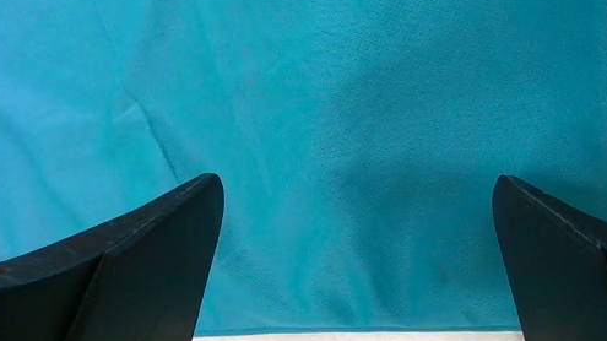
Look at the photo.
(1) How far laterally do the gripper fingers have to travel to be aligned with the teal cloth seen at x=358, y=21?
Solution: Right 0.3cm
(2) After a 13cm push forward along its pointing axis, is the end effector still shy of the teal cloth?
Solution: Nope
